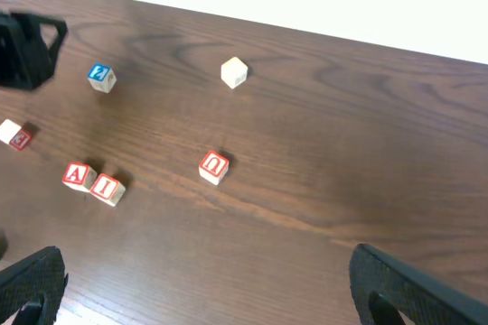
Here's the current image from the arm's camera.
1. Grasp planning: width of the white block near (234, 68)?
4.0 cm
2. How far back from the lens is the white block near (234, 68)?
45.2 cm
